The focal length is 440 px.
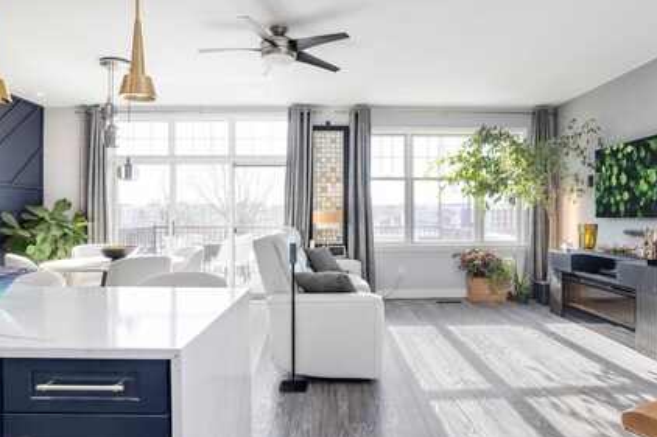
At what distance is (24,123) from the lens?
574 centimetres

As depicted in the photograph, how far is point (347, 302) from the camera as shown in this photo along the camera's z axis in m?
2.98

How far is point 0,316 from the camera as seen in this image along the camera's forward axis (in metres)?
1.36

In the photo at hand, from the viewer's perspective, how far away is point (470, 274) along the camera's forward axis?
5.76 m

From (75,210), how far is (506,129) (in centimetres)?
600

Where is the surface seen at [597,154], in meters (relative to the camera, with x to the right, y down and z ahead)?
(2.99, -0.71, 4.88)

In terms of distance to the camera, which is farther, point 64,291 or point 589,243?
point 589,243

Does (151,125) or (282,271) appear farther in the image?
(151,125)

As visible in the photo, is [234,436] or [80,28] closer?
[234,436]

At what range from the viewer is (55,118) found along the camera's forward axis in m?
6.09

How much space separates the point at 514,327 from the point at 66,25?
4.78m

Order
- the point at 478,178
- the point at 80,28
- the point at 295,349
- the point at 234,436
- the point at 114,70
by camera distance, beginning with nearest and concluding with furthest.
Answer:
1. the point at 234,436
2. the point at 295,349
3. the point at 80,28
4. the point at 114,70
5. the point at 478,178

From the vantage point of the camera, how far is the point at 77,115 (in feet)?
19.9

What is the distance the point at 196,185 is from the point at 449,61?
147 inches

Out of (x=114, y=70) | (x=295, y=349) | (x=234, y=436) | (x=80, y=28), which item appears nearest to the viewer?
(x=234, y=436)

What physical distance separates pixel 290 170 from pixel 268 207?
0.66m

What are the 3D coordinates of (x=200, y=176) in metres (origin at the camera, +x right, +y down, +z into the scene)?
(-1.78, -0.59, 6.20)

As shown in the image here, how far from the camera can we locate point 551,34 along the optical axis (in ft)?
11.7

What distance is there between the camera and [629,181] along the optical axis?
431cm

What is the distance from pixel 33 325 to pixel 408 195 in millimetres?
5311

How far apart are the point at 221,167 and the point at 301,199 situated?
4.11 ft

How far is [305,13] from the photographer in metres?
3.22

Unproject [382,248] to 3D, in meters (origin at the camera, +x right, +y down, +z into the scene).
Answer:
(0.73, 0.40, 6.01)
